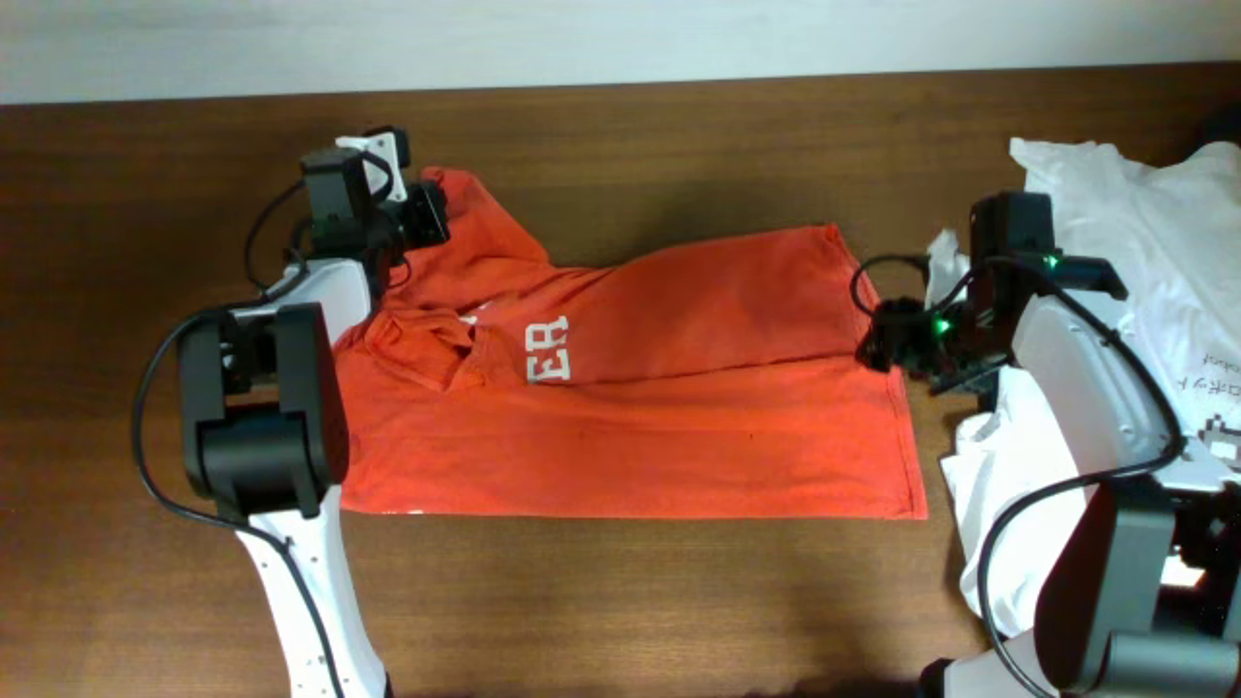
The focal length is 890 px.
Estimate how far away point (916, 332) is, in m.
0.784
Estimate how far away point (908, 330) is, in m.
0.782
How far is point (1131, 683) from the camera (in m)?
0.462
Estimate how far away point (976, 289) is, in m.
0.661
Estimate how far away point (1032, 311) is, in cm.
59.6
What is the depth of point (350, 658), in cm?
65.1
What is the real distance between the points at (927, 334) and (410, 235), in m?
0.519
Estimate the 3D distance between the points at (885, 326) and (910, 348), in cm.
3.2
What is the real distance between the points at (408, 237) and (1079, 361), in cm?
63.6
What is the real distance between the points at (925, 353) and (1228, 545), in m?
0.323
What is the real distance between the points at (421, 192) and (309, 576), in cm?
44.2
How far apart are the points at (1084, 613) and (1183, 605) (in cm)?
5.5
